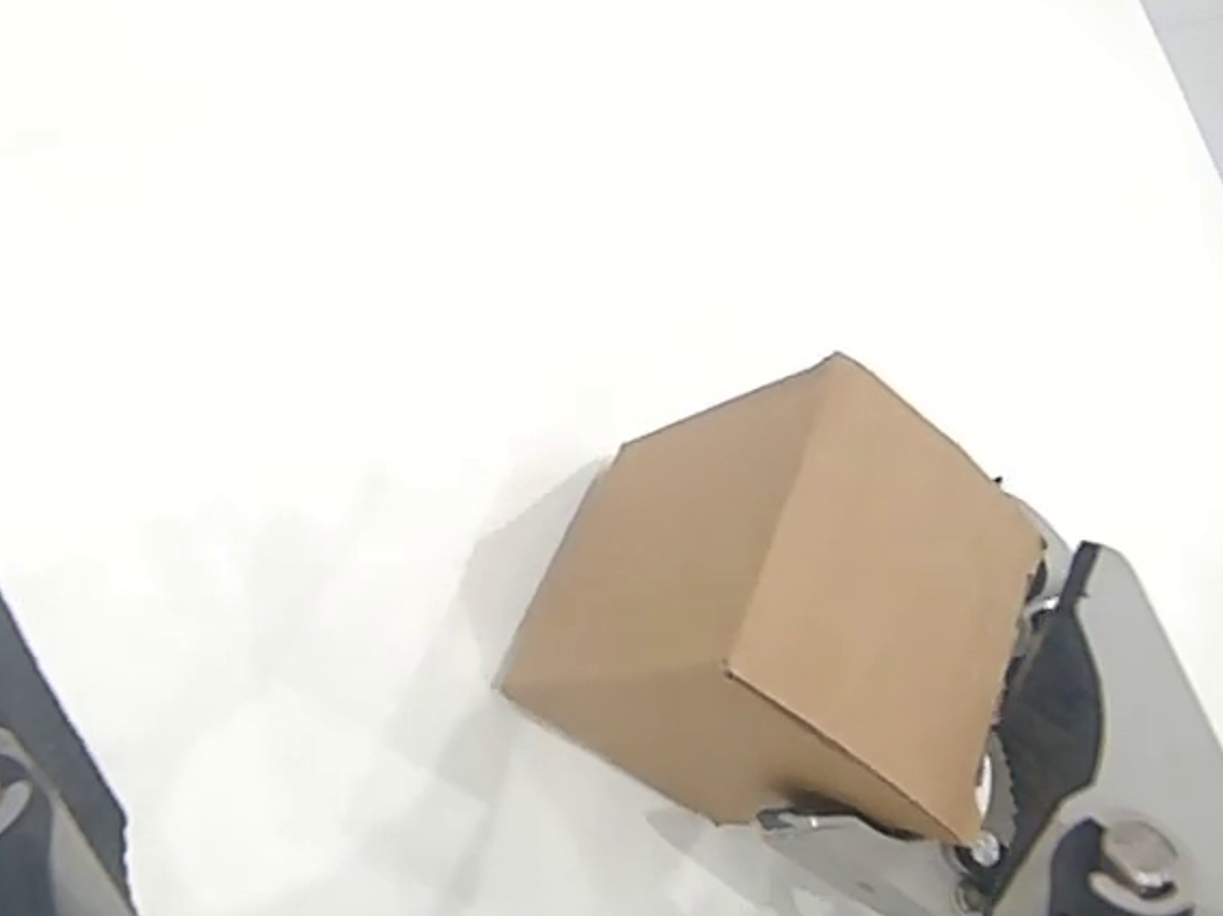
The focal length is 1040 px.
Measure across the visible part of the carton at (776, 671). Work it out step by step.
Actual size ≈ 11.4 cm
Edges: (701, 816), (915, 408)
Apparent size = √((915 − 701)² + (816 − 408)²) = 461 px
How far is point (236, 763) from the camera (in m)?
0.221
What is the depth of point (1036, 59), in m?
0.498
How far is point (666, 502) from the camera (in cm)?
25.3
